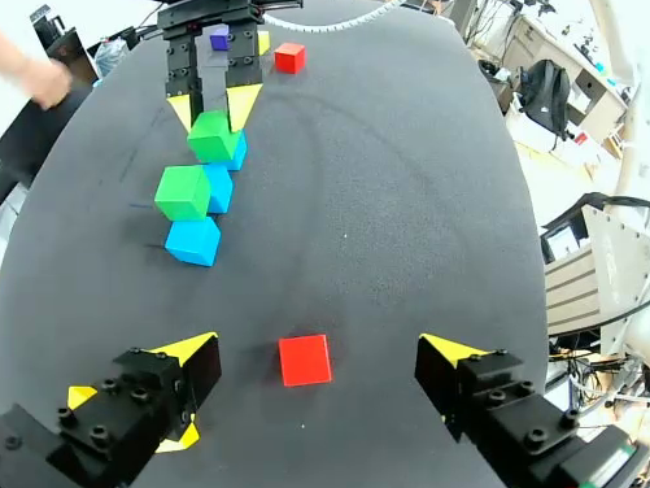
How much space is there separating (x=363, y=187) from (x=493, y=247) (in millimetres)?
139

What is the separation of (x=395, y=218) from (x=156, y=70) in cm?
42.2

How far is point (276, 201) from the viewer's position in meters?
0.228

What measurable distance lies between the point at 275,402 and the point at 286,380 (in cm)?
3.6

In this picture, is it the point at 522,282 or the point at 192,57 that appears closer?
the point at 192,57

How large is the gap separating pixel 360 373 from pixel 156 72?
1.581ft

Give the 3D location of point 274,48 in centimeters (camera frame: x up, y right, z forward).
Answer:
(29.5, -7.4, 33.0)

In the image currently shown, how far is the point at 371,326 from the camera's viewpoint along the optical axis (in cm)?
19.4

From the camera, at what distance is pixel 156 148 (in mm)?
245

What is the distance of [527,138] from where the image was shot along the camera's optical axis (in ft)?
4.255

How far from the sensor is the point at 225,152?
0.189 meters

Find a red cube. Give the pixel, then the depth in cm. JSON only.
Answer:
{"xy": [305, 361], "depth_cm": 15.6}

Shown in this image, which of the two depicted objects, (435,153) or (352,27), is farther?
(352,27)

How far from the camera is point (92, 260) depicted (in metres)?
0.192

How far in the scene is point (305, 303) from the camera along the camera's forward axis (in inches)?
7.77

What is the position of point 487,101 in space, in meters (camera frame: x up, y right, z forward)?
(0.216, 0.251, 0.324)

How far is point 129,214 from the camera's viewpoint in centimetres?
21.3

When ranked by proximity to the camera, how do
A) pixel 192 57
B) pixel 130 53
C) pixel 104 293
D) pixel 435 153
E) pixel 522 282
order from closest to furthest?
1. pixel 192 57
2. pixel 104 293
3. pixel 522 282
4. pixel 435 153
5. pixel 130 53
